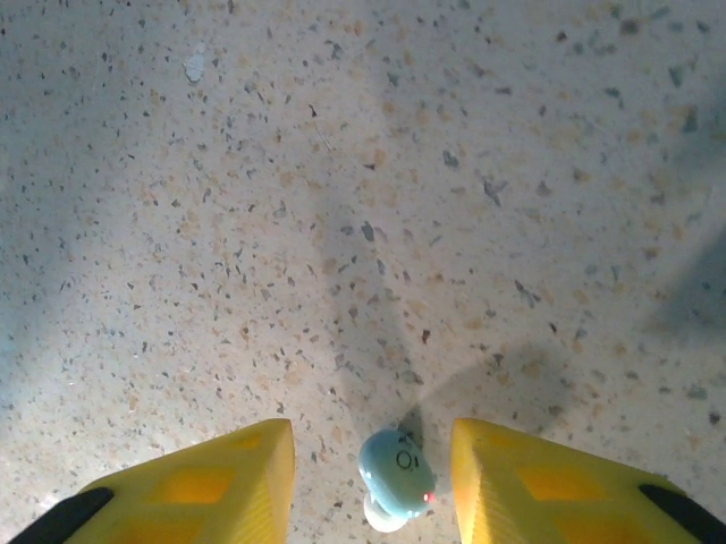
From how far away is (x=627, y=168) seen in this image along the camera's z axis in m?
0.086

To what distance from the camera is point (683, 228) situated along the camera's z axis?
0.275 feet

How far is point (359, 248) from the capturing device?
11.4 centimetres

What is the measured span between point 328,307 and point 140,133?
0.086 metres

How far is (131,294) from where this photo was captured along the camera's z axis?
155 millimetres

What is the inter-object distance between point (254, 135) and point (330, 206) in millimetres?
31

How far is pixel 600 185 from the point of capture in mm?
89

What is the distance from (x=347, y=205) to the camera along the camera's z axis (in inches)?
4.47

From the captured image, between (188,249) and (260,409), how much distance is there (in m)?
0.055

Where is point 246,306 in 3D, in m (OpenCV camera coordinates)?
(-0.035, 0.009, 0.133)

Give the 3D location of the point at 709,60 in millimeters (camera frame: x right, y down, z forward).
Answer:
(61, -39, 78)

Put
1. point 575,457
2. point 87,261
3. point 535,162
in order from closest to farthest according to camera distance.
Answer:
point 575,457
point 535,162
point 87,261

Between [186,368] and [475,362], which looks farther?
[186,368]

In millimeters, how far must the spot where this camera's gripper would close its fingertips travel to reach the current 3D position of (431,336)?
30

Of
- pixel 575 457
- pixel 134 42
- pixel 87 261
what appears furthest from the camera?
pixel 87 261

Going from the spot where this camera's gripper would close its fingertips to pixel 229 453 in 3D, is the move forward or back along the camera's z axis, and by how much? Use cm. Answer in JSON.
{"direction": "back", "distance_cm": 1.9}

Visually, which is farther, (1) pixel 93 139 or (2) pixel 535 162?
(1) pixel 93 139

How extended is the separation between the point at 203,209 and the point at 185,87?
0.119ft

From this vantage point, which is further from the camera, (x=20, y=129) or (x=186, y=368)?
(x=20, y=129)

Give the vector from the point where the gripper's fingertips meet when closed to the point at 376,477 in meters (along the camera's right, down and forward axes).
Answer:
(0.001, 0.012, 0.008)

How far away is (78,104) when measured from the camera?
0.153 metres

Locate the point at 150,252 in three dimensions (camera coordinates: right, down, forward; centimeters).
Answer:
(-7.2, -0.8, 14.8)

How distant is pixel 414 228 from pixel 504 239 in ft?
0.069

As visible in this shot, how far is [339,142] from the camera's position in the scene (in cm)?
11.2

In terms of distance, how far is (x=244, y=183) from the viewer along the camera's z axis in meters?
0.127

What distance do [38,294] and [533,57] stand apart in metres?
0.199

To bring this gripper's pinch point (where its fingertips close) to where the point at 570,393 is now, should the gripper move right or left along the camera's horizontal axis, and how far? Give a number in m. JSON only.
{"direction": "right", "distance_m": 0.044}
